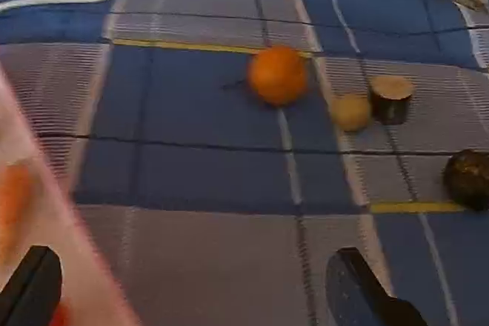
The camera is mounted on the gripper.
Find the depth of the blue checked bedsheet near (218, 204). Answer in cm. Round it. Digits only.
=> 25
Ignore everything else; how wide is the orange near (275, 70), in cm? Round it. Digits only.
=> 4
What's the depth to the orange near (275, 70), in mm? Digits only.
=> 298
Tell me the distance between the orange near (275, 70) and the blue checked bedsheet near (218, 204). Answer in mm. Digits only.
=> 101
